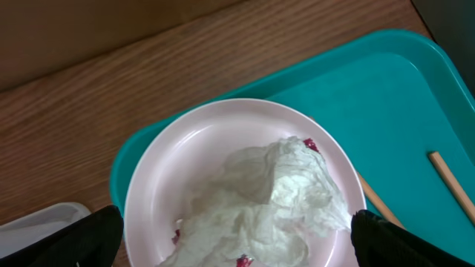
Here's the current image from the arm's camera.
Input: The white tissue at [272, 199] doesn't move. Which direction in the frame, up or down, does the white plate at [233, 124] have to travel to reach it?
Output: down
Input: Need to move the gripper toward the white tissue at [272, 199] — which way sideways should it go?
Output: right
